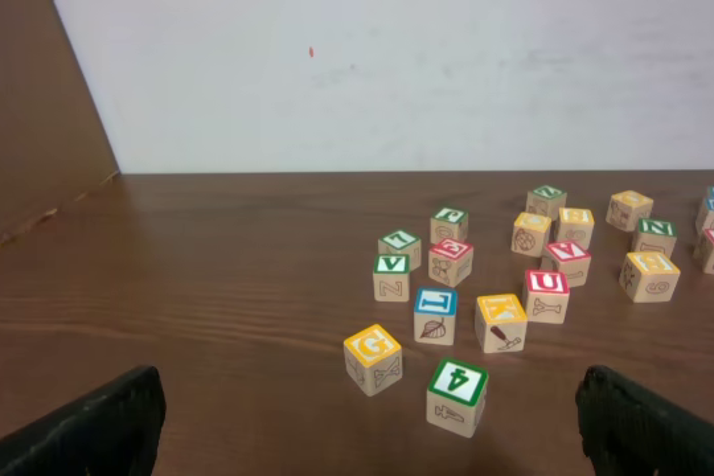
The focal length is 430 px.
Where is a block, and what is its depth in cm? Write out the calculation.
Pixel: (456, 401)
Edges: (445, 428), (468, 363)
Apparent span = √((468 − 445)² + (428 − 363)²) = 69 px
Real span ≈ 4.2 cm
Depth = focal length × real span / apparent span = 430 × 4.2 / 69 = 26.2 cm
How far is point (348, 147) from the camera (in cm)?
61.9
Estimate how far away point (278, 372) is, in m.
0.315
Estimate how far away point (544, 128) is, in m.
0.564
